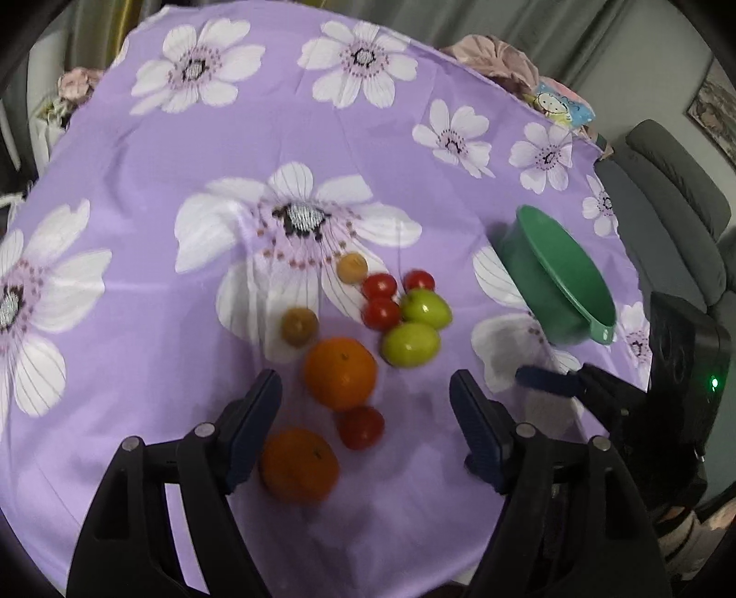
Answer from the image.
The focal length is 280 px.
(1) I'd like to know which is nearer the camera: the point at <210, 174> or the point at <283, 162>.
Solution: the point at <210, 174>
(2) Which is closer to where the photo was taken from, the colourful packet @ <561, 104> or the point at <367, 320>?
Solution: the point at <367, 320>
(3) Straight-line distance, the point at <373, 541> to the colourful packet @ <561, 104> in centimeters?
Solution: approximately 98.8 centimetres
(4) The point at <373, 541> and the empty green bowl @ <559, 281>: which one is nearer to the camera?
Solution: the point at <373, 541>
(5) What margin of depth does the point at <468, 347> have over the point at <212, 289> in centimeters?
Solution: approximately 8.4 centimetres
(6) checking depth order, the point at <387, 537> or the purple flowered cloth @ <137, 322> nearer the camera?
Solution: the point at <387, 537>
